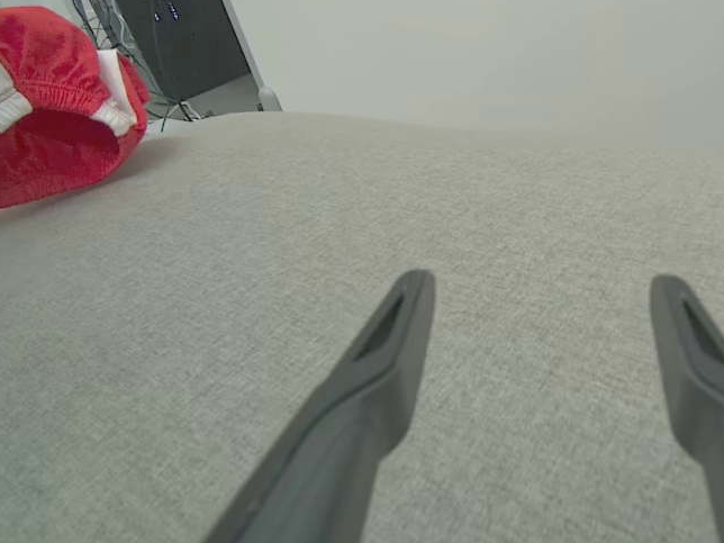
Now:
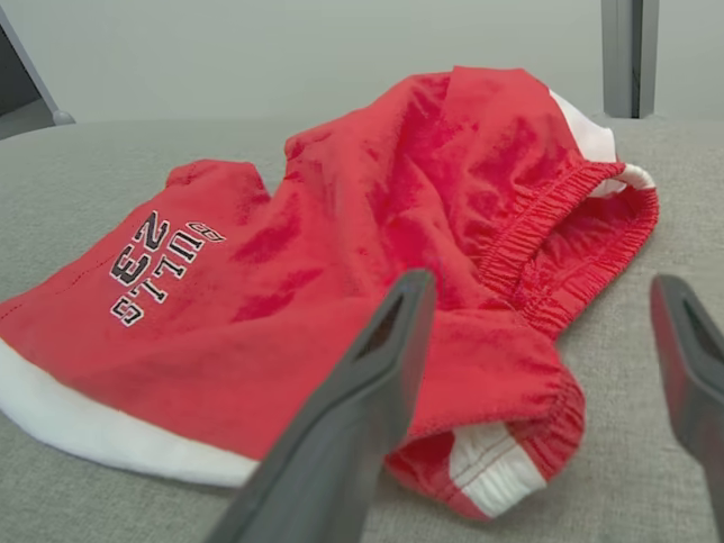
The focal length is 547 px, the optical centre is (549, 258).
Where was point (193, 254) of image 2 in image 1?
hidden
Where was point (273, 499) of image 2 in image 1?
on the gripper
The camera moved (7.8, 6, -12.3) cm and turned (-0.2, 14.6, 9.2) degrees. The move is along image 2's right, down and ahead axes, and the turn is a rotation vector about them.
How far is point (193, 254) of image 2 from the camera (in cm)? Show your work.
Same point in image 1: hidden, so can't triangulate
Depth by eye ≈ 23.1 cm
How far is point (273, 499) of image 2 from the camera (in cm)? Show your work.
Same point in image 1: it moves with the camera, so can't triangulate
Depth by eye ≈ 6.1 cm
